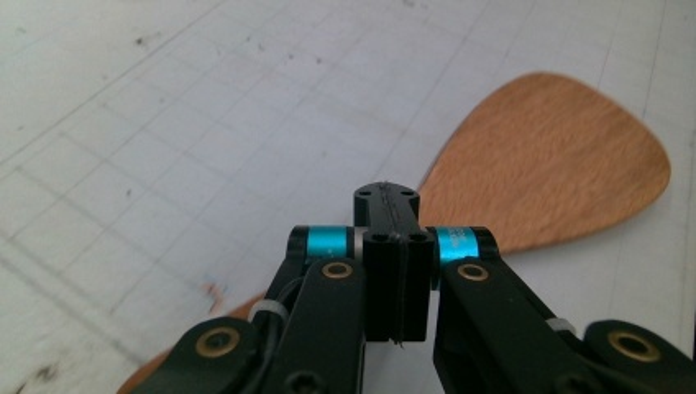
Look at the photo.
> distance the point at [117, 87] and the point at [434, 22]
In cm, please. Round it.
approx. 16 cm
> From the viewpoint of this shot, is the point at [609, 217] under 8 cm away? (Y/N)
N
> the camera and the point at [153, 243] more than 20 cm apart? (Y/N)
N
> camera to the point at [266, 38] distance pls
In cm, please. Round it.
approx. 18 cm
